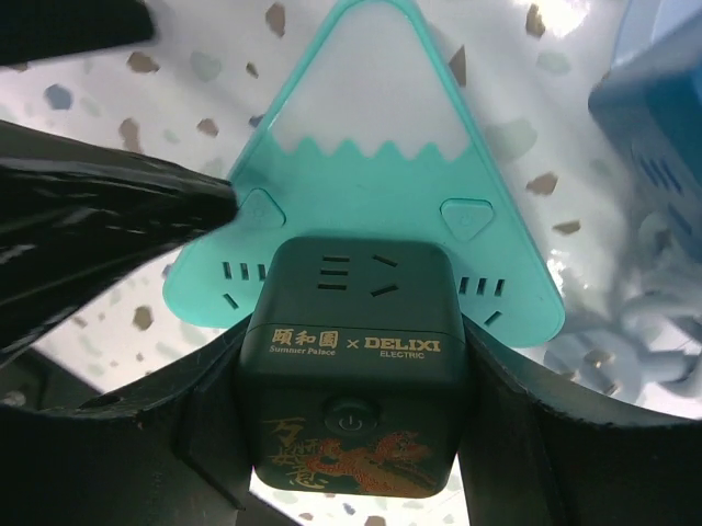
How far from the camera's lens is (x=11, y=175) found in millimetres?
75

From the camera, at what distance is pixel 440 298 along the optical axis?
0.12 meters

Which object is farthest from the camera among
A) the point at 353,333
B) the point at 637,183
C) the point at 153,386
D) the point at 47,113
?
the point at 47,113

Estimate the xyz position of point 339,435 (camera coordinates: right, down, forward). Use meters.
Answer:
(-0.005, 0.039, 0.102)

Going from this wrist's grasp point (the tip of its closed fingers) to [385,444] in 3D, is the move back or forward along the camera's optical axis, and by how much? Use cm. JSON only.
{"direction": "back", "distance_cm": 4.6}

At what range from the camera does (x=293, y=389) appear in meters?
0.10

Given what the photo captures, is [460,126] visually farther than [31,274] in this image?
Yes

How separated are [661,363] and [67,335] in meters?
0.34

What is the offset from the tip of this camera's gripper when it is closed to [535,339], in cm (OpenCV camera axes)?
(6.7, 0.8, 1.0)

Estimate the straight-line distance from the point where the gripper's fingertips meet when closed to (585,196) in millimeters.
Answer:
100

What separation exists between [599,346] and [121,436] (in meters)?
0.17

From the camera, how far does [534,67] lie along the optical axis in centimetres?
14.9

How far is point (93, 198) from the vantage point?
0.292ft

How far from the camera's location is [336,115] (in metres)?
0.12

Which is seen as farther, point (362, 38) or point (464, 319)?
point (464, 319)

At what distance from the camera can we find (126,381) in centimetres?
29.3

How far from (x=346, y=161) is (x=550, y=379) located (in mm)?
77

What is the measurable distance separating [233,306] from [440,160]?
8.8 centimetres

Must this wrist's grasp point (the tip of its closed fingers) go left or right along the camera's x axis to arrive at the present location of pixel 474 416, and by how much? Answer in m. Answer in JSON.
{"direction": "right", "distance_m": 0.030}

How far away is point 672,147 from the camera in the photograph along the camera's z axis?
0.08 metres

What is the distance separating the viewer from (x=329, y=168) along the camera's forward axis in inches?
4.91

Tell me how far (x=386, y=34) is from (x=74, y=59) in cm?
16.8

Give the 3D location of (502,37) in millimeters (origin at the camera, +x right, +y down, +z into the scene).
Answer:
(49, -80, 148)

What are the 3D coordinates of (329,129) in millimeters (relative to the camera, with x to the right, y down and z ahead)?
(-8, -39, 119)

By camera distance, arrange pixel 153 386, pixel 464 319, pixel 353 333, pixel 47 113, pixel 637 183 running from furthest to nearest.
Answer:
pixel 47 113
pixel 637 183
pixel 464 319
pixel 353 333
pixel 153 386

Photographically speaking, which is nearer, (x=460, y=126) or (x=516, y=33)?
(x=460, y=126)

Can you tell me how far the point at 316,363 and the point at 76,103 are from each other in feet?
0.64
